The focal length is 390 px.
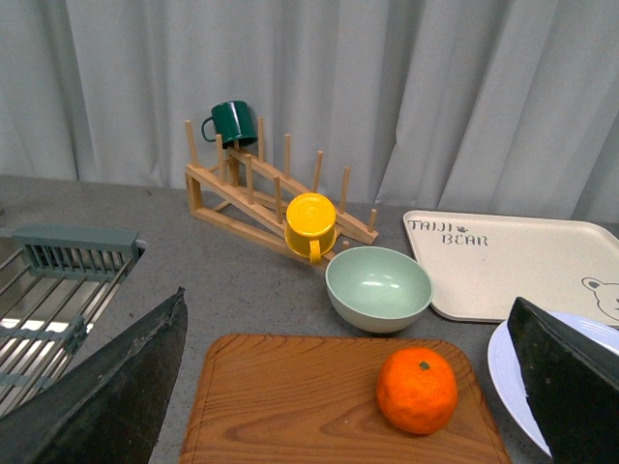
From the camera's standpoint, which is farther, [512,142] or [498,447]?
[512,142]

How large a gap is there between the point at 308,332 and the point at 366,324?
78mm

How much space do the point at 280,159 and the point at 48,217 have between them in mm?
430

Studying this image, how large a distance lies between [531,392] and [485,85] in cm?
66.1

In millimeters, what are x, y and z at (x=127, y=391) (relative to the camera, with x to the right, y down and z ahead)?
(-34, 29, 72)

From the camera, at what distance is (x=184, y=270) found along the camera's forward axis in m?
0.58

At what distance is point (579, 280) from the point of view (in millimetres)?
616

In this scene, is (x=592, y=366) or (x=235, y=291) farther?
(x=235, y=291)

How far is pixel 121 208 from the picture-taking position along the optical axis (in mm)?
720

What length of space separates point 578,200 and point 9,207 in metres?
1.10

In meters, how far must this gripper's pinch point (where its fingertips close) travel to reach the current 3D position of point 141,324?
0.05

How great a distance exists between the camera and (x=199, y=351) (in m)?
0.45

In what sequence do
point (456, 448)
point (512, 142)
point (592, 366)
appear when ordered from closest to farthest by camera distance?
1. point (592, 366)
2. point (456, 448)
3. point (512, 142)

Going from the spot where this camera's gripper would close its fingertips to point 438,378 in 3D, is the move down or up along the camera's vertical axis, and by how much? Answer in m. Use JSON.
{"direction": "down", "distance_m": 0.110}

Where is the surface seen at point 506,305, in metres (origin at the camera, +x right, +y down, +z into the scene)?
(0.283, 0.098, 0.551)

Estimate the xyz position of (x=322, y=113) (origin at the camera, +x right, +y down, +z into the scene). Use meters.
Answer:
(0.024, -0.224, 0.696)

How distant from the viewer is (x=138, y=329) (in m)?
0.08

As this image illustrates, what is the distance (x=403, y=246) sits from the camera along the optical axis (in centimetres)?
66.4

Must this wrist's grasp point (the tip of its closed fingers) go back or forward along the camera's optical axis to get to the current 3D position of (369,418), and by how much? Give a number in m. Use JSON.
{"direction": "forward", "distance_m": 0.285}

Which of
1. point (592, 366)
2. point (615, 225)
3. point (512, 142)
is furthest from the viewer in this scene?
point (615, 225)

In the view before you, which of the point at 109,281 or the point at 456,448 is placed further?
the point at 109,281

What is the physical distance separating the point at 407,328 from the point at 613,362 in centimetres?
44.9

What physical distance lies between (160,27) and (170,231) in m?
0.34

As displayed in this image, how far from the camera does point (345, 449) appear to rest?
360 millimetres

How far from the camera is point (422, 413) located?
0.34 m

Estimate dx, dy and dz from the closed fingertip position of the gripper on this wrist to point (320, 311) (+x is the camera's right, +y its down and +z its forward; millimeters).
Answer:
(5, 81, 419)

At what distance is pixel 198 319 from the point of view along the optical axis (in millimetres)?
497
